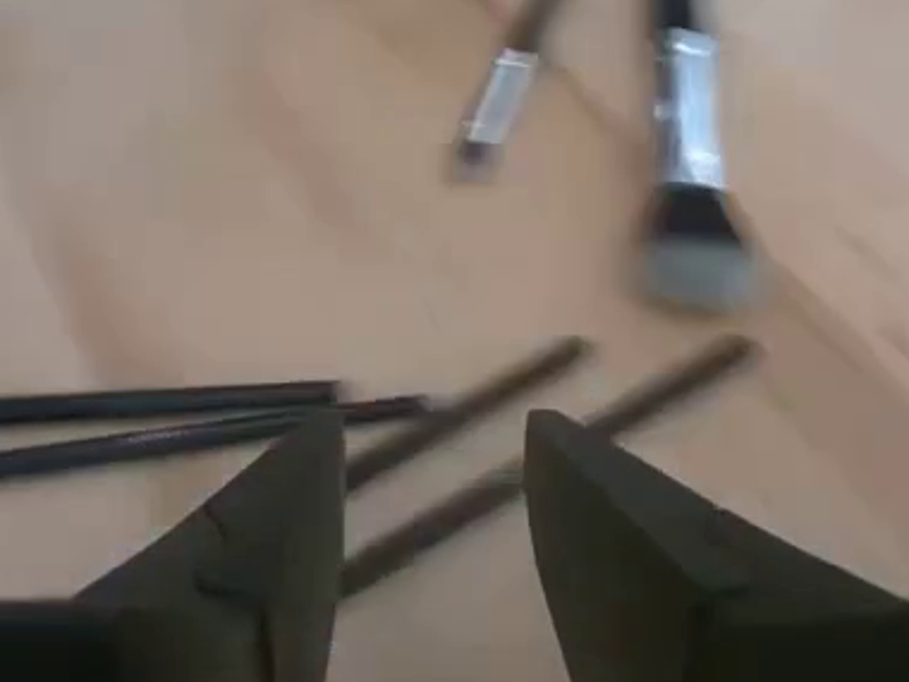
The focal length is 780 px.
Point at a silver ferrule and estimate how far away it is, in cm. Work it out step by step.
Position in the image: (687, 106)
Edges: (656, 111), (715, 107)
Size in pixels = sqrt((715 - 656)**2 + (111 - 107)**2) = 59 px
Real size ~ 1.4 cm
Depth = focal length * real size / size in pixels = 780 * 1.4 / 59 = 18.5 cm
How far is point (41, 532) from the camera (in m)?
0.161
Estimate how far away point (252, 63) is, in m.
0.217
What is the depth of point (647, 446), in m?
0.155
